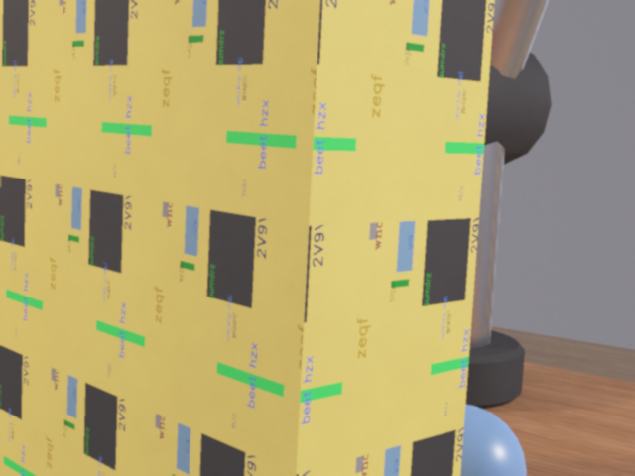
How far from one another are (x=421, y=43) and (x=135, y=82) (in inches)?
2.83

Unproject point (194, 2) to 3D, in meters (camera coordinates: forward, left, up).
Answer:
(0.222, 0.027, 0.053)

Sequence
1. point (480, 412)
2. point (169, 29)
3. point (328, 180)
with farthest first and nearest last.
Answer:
1. point (480, 412)
2. point (169, 29)
3. point (328, 180)

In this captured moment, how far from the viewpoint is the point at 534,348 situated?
4.752 metres

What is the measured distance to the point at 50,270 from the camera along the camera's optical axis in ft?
0.903

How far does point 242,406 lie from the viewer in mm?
215

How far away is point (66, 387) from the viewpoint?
0.890 ft

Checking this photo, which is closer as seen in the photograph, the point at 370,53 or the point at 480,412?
the point at 370,53

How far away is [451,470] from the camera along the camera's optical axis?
0.788ft

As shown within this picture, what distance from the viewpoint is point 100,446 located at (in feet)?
0.852

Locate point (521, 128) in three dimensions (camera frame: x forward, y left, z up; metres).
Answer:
(0.642, -0.132, 0.071)

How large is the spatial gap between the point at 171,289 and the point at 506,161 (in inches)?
18.81

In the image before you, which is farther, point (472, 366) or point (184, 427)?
point (472, 366)

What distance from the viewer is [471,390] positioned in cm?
62.2

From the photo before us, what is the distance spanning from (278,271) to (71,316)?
0.087 m

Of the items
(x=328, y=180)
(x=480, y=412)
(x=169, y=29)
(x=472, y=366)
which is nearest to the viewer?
(x=328, y=180)

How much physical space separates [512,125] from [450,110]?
0.423 m

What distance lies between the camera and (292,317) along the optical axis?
20.2cm

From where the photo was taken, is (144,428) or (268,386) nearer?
(268,386)

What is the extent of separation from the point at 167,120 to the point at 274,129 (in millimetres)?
38

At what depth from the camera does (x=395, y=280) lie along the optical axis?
0.217 meters

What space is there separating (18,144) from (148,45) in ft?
0.232

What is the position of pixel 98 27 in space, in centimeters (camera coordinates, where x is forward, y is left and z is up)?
(25.1, 5.6, 5.4)
